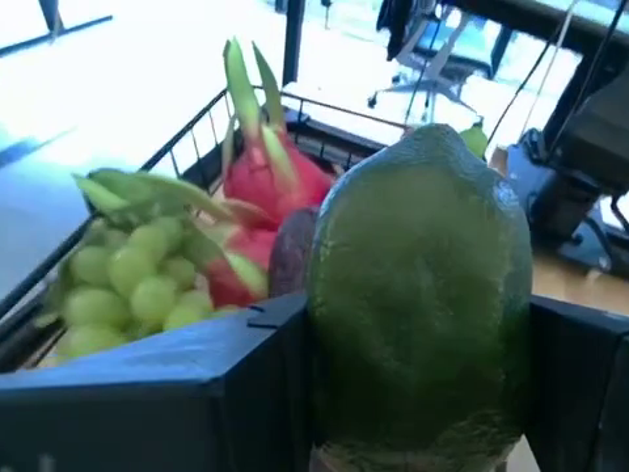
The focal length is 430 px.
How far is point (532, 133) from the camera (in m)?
0.593
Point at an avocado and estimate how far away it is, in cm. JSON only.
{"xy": [419, 281], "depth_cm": 8.3}
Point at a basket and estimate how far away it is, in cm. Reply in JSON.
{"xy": [7, 345], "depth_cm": 28.7}
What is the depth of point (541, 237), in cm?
46.7
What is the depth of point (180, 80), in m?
2.339
